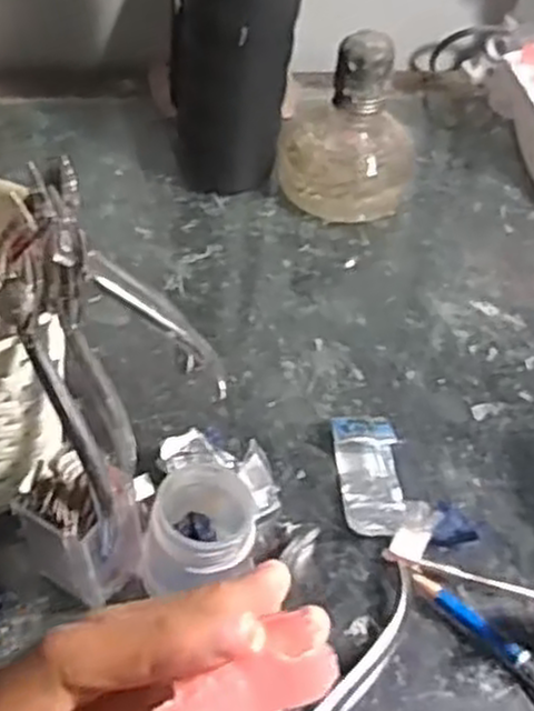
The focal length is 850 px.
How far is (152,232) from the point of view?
1.602 feet

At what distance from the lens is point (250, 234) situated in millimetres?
496

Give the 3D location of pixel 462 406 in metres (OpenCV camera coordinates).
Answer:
(0.092, 0.023, 0.431)

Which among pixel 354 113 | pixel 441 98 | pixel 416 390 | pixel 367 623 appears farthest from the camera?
pixel 441 98

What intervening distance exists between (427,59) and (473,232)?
196 mm

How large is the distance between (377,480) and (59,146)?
29.7cm

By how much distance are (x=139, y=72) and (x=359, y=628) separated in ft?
1.387

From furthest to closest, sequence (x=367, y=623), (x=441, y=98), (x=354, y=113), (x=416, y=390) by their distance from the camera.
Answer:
1. (x=441, y=98)
2. (x=354, y=113)
3. (x=416, y=390)
4. (x=367, y=623)

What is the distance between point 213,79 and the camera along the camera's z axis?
1.506 ft

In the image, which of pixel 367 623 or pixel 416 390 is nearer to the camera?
pixel 367 623

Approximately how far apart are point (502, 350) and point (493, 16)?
31.4cm

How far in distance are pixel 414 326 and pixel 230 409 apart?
0.117 m

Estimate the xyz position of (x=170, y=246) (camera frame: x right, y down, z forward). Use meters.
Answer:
(-0.057, -0.064, 0.484)

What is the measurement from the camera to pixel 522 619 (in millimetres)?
359

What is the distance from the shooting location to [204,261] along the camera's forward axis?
0.476 metres

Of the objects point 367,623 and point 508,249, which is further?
point 508,249

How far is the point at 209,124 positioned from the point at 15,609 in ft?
0.934

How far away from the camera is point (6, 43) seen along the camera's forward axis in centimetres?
57.6

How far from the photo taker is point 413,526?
0.369 m

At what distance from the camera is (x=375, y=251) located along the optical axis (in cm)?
50.2

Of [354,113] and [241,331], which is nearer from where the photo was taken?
[241,331]

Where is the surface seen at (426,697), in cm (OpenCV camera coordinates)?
(5.7, 12.6, 33.3)

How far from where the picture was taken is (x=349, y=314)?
0.464 metres
